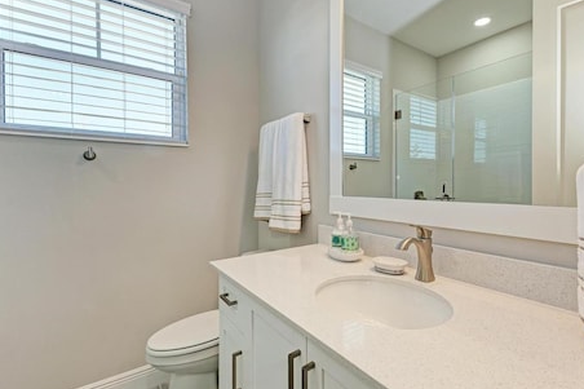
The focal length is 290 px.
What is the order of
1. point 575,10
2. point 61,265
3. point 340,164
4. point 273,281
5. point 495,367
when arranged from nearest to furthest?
1. point 495,367
2. point 575,10
3. point 273,281
4. point 340,164
5. point 61,265

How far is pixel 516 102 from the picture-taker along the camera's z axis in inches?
28.3

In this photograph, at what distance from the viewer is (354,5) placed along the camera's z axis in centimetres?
125

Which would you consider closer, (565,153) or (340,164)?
(565,153)

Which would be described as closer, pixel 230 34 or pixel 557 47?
pixel 557 47

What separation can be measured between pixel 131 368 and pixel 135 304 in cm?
34

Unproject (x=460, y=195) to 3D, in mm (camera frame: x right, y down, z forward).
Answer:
(537, 3, 864)

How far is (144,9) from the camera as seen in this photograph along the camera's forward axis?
1.75m

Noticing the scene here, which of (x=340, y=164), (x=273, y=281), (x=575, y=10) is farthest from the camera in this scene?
(x=340, y=164)

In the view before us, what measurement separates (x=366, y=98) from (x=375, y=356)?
1.02 metres

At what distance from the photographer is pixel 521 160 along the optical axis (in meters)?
0.72

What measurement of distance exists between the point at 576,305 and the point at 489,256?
21 cm

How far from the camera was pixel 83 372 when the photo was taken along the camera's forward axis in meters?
1.67

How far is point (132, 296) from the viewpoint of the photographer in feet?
5.79

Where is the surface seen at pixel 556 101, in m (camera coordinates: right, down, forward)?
(0.66, -0.23, 0.64)

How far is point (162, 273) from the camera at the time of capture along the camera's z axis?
6.00 ft

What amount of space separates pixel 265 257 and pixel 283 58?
3.94 feet

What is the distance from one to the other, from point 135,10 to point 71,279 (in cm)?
145

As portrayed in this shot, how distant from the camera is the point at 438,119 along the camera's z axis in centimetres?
95

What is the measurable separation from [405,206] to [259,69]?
4.90 ft

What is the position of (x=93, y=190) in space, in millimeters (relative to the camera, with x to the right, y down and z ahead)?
(-980, -28, 1654)

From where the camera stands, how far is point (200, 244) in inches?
75.8

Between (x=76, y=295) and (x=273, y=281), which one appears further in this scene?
(x=76, y=295)
